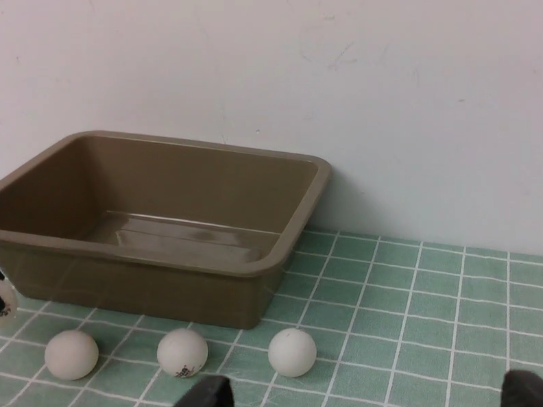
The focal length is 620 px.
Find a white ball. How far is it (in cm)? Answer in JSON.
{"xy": [293, 344], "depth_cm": 50.7}
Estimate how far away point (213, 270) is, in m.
0.501
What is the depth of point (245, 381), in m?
0.519
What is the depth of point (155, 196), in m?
0.720
